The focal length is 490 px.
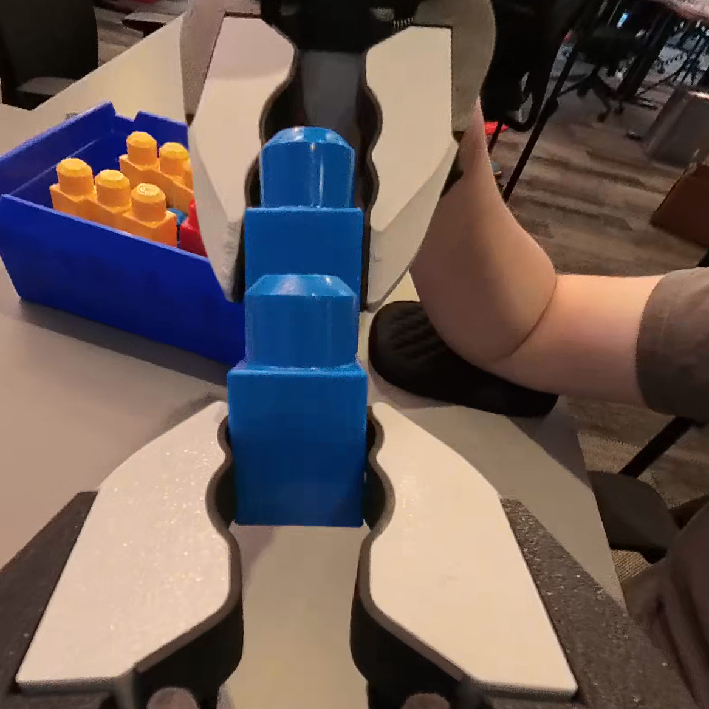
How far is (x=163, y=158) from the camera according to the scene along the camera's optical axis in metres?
0.471

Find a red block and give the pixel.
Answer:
[191, 231]

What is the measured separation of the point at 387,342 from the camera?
470mm

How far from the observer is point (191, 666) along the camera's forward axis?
0.060 metres

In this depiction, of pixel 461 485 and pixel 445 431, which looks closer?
pixel 461 485

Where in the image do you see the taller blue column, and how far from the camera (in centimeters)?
(304, 240), 12.0 centimeters

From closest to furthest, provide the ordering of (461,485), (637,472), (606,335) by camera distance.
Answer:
(461,485) < (606,335) < (637,472)

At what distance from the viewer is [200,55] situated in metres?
0.170

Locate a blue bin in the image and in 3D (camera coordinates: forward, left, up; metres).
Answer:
[99, 272], at (0.378, 0.198, 0.061)

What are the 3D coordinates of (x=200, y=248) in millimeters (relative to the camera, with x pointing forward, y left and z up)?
(428, 133, 86)

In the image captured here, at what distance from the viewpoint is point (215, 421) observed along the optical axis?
0.113 metres

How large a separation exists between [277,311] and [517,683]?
80 mm

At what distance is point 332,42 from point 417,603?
0.611 feet

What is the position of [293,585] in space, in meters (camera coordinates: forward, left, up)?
(0.287, 0.039, -0.147)

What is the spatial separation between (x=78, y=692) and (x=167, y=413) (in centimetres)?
33.4

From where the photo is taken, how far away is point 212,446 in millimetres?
102

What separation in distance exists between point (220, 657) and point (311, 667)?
0.233 metres

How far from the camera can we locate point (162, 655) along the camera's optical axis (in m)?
0.057

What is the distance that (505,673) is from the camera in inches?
2.36

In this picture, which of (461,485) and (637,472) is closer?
(461,485)
